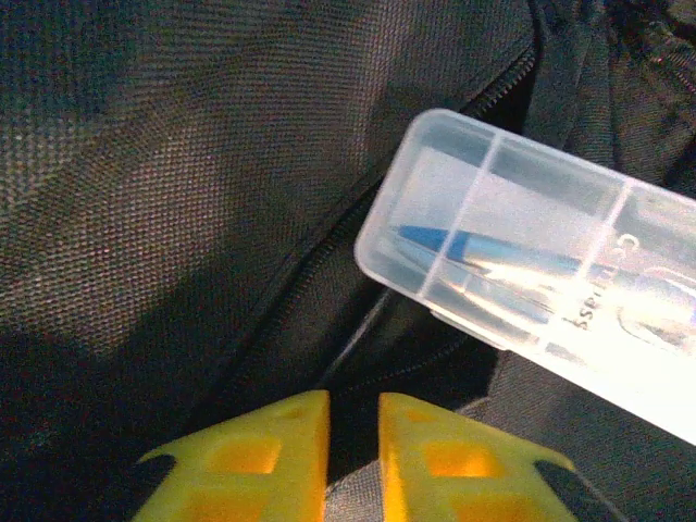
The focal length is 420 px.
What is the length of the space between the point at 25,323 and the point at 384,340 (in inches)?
2.83

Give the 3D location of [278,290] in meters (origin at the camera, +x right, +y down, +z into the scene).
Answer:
(-0.015, 0.006, 0.091)

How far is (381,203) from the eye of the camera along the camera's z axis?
0.092 metres

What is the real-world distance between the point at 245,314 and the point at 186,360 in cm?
1.4

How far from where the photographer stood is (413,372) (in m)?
0.109

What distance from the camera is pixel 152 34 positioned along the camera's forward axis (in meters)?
0.064

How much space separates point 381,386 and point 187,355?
0.046 m

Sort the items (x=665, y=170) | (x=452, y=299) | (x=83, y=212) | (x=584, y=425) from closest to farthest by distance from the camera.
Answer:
(x=83, y=212) → (x=452, y=299) → (x=584, y=425) → (x=665, y=170)

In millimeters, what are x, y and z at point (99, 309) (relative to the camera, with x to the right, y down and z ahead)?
(-41, 8, 70)

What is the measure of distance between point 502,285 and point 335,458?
1.95 inches

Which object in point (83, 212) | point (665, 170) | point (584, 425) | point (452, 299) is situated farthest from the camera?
point (665, 170)

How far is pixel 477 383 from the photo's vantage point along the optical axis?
0.371ft

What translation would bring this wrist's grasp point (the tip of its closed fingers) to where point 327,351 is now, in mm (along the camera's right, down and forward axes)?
(-6, -13, 3)

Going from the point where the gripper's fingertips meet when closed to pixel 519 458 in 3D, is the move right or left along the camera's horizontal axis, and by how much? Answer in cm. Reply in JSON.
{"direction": "right", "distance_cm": 2.5}

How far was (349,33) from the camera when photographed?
8.6 centimetres

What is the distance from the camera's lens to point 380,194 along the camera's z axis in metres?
0.092

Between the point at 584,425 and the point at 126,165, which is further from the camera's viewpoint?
the point at 584,425

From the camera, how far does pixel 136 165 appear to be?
69 mm

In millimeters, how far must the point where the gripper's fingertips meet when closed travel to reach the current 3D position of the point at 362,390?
9

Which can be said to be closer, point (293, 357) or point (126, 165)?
point (126, 165)

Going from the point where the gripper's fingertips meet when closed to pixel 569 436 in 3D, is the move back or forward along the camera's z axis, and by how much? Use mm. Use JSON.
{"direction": "forward", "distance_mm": 51}

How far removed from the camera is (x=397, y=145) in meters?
0.099

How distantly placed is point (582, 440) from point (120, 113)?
0.544 feet

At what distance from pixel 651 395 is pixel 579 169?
0.144 feet

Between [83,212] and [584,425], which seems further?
[584,425]

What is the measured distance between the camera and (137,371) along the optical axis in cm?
7.5

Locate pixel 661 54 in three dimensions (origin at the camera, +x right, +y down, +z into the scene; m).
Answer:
(0.127, -0.083, 0.170)
